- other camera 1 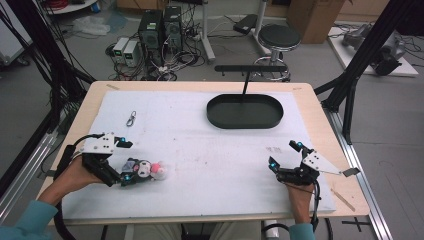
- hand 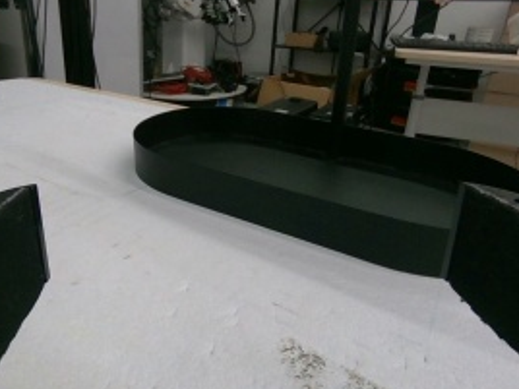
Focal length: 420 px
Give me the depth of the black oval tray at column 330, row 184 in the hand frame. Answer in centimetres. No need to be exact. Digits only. 34
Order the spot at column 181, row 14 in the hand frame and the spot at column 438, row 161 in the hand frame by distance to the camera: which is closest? spot at column 438, row 161 in the hand frame
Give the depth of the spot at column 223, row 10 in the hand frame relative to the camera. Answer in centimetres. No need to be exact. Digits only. 283
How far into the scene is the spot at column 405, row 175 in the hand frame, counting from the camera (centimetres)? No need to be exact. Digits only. 36
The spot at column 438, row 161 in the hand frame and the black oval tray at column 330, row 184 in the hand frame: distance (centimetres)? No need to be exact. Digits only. 9
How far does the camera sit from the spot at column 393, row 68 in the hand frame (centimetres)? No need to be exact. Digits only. 264
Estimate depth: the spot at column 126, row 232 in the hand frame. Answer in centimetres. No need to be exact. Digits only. 25
